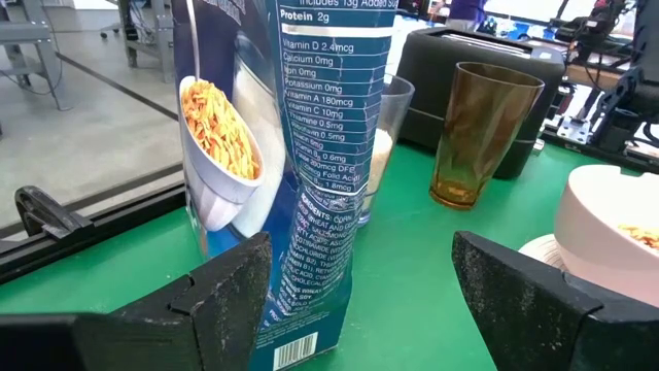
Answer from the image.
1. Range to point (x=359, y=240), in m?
0.345 metres
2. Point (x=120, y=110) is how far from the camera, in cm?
294.7 centimetres
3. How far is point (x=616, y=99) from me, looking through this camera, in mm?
600 millimetres
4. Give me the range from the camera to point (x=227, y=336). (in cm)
7.3 centimetres
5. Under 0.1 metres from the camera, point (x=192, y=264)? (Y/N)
N
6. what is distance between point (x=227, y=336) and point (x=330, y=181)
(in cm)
6.7 centimetres
